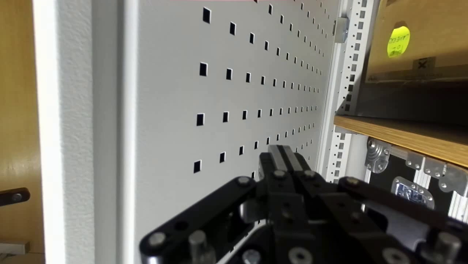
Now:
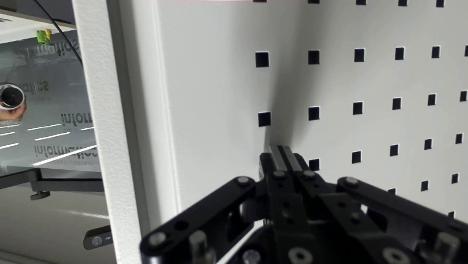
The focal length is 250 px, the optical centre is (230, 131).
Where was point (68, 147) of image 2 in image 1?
out of view
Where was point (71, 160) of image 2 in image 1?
out of view
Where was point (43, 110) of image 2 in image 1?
out of view
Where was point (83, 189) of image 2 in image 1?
out of view
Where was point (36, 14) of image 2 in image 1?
out of view
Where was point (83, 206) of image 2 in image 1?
out of view
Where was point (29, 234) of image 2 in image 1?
out of view
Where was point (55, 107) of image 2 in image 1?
out of view
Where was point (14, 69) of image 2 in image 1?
out of view
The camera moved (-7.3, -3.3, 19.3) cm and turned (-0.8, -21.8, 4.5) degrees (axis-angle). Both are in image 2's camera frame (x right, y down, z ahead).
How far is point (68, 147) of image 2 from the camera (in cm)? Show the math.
Match in image 1: out of view, so can't triangulate
Estimated depth ~ 222.1 cm
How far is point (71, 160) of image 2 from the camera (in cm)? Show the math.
Match in image 1: out of view, so can't triangulate
Estimated depth ~ 224.1 cm
